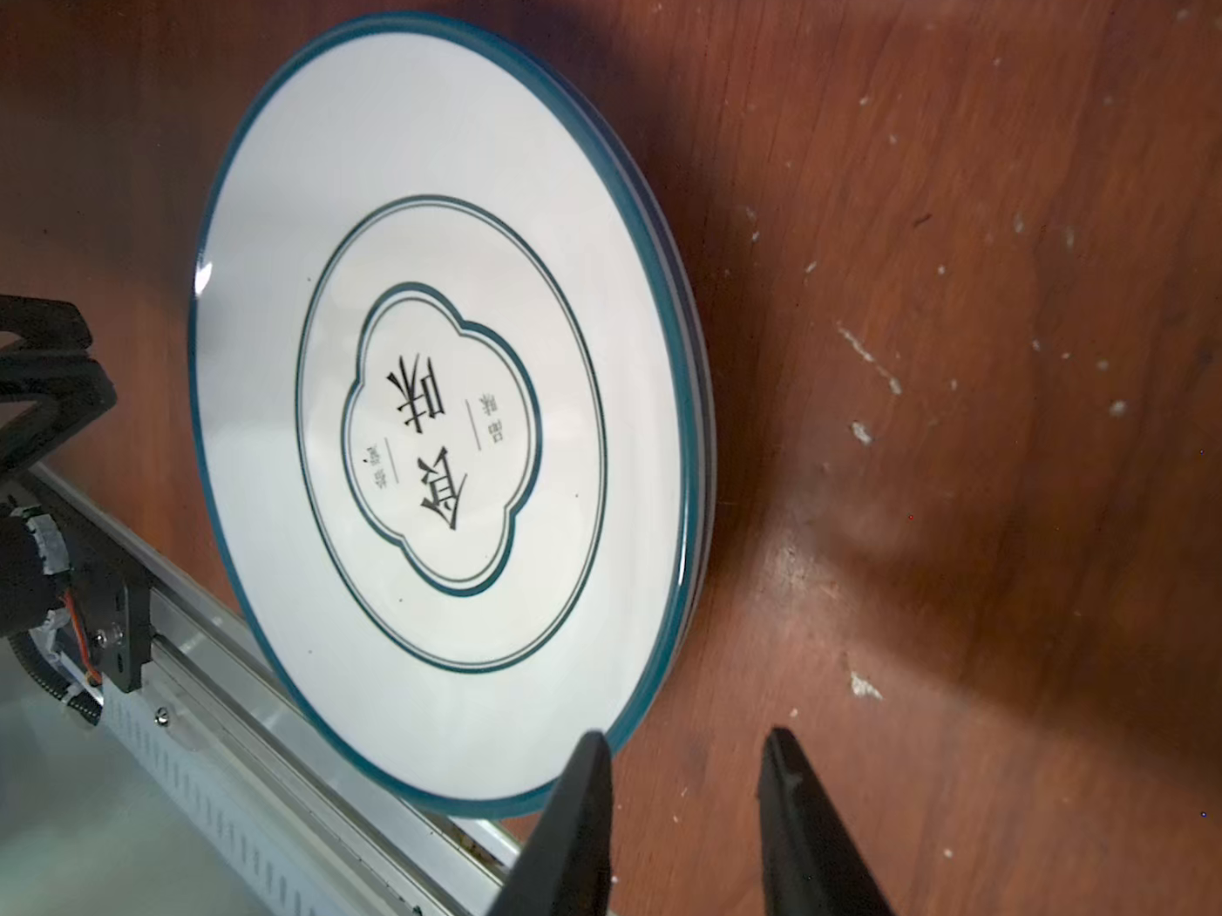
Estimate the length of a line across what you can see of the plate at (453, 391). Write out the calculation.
Actual size ≈ 19.5 cm
Opposite edges: (405, 14), (500, 816)
Apparent size = √((500 - 405)² + (816 - 14)²) = 808 px
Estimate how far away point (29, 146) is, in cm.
32.8
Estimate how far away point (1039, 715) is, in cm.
12.0
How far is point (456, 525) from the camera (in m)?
0.179
